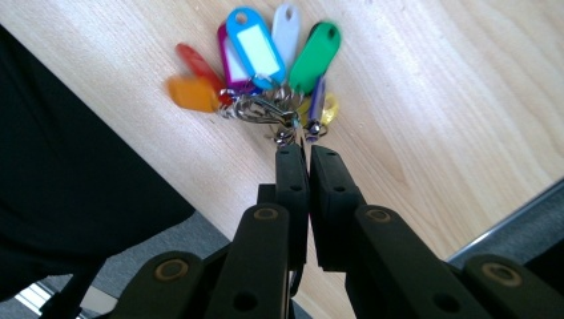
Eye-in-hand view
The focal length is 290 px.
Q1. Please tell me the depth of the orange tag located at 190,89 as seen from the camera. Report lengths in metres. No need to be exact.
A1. ~0.18 metres

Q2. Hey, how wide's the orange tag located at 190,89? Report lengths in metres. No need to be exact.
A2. ~0.02 metres

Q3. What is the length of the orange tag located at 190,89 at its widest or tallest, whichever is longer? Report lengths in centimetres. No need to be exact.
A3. ~3 centimetres

